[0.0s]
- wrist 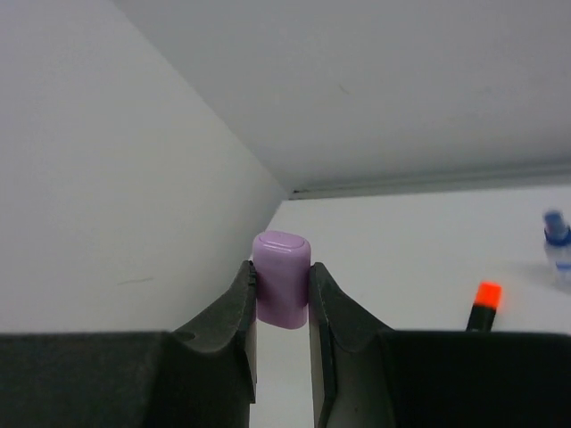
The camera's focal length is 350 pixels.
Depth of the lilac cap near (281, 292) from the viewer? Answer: About 14.1 cm.
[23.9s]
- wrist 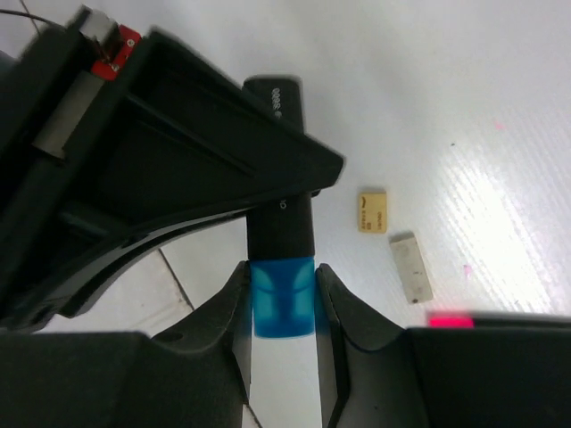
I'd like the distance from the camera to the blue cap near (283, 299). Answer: About 13.5 cm.
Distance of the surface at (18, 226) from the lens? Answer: About 9.3 cm.
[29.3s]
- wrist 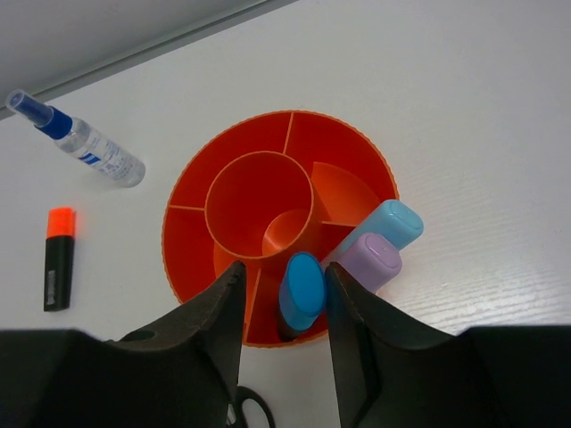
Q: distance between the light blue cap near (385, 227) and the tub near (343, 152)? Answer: About 10.5 cm.
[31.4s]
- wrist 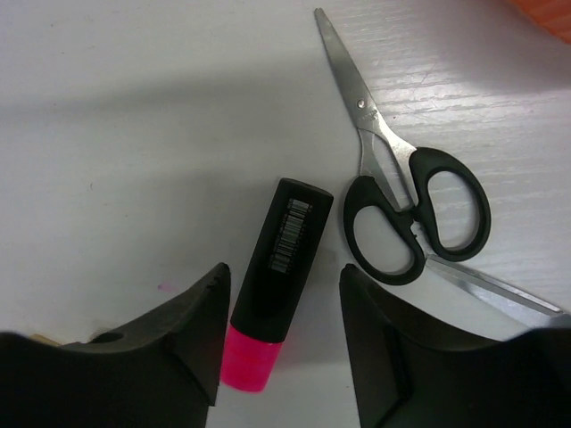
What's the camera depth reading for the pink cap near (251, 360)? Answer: About 16.3 cm.
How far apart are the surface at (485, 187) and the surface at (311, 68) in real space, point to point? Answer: About 8.6 cm.
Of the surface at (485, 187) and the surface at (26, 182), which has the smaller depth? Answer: The surface at (485, 187).
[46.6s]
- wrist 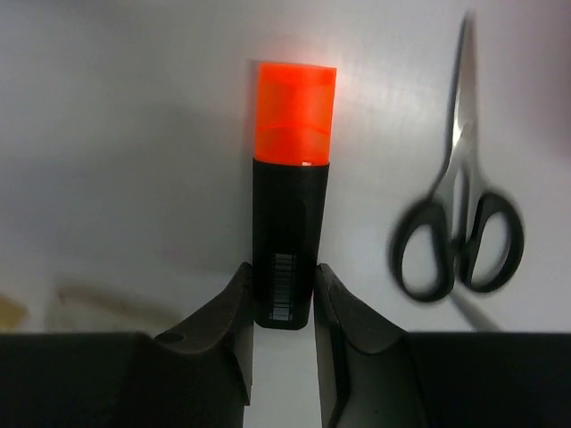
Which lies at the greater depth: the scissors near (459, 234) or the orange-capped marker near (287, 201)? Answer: The scissors.
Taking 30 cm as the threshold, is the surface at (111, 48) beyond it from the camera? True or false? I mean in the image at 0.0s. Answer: True.
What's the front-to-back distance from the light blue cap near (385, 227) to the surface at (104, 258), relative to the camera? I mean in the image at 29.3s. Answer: About 19.1 cm.
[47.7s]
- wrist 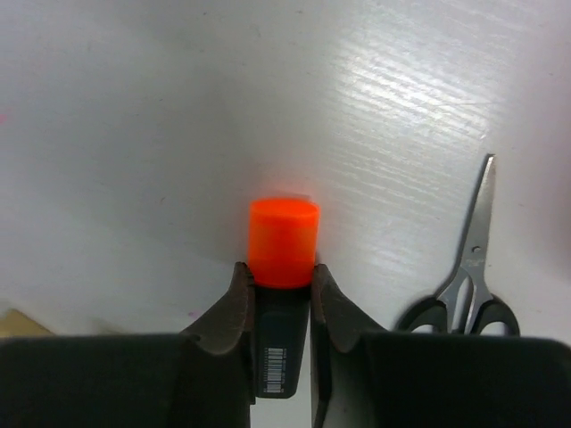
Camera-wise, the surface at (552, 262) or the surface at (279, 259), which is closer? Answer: The surface at (279, 259).
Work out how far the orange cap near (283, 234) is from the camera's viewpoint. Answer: About 12.6 cm.
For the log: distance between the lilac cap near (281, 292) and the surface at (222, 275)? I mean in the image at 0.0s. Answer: About 79.5 cm.
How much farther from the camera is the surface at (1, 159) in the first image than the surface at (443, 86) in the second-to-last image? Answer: 48.0 cm.
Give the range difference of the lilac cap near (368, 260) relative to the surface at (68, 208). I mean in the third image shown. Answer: About -21.7 cm.
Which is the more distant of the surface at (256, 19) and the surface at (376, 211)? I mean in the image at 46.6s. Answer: The surface at (376, 211).
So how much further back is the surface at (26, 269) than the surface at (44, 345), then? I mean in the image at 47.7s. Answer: About 12.0 cm.
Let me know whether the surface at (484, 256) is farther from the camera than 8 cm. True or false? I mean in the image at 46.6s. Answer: True.
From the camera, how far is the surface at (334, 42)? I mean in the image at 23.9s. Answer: About 28.0 cm.
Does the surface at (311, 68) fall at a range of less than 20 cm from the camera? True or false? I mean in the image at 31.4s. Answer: True.
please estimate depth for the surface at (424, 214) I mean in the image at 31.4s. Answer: About 14.5 cm.
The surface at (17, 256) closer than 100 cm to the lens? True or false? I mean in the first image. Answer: True.
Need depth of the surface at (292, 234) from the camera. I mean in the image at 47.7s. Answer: About 12.6 cm.
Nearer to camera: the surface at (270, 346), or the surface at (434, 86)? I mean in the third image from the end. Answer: The surface at (434, 86).
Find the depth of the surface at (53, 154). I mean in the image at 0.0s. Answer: About 66.1 cm.
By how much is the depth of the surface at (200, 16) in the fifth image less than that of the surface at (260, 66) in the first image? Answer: 57.6 cm.
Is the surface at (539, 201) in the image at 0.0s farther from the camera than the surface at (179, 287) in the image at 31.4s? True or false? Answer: True.
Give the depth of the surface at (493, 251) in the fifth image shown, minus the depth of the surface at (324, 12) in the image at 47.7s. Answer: 4.9 cm.
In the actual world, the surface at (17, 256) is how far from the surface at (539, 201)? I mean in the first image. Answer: About 85.8 cm.
